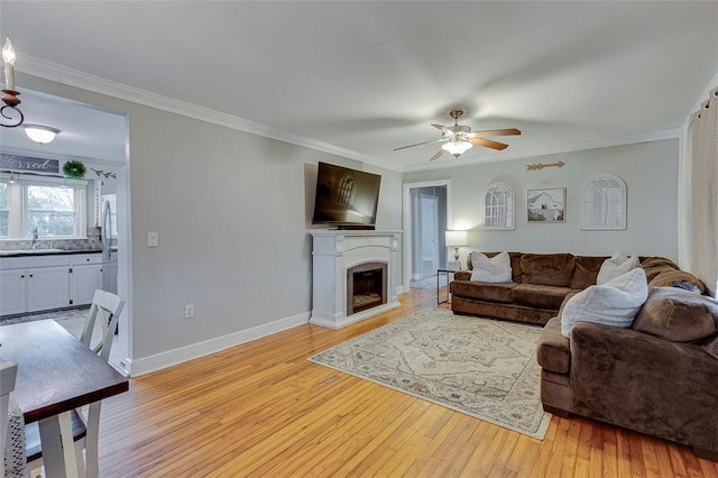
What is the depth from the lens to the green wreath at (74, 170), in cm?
489.1
